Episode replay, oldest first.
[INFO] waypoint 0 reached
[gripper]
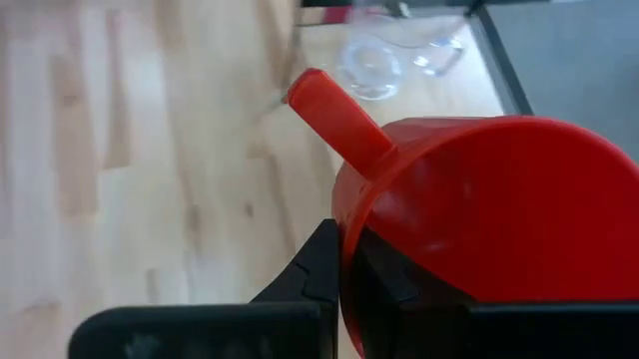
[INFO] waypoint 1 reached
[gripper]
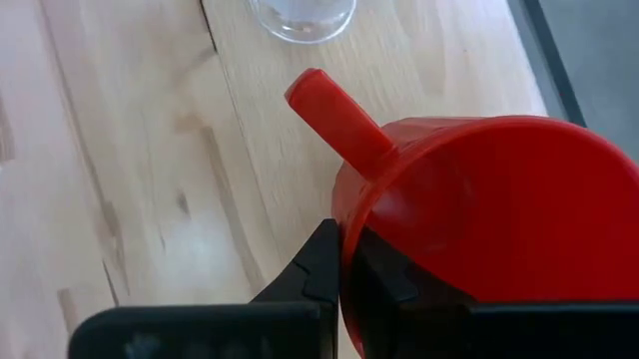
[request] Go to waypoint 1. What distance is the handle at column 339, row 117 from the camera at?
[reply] Its depth is about 9.2 centimeters.
